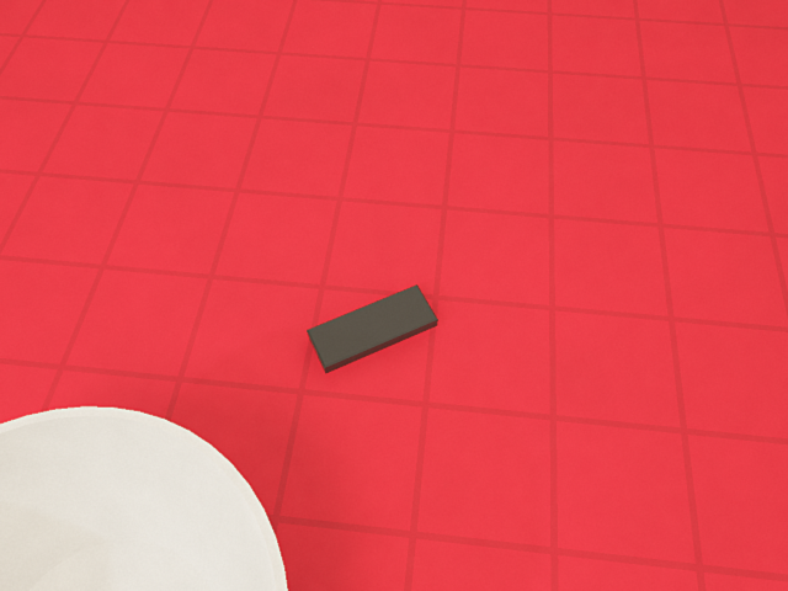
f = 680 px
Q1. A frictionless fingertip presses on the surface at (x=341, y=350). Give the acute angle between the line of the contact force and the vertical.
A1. approx. 1°

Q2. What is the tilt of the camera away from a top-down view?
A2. approx. 32°

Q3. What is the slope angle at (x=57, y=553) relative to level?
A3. approx. 53°

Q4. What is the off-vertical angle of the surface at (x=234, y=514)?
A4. approx. 23°

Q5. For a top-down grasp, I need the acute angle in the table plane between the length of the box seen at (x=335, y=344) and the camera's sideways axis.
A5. approx. 26°

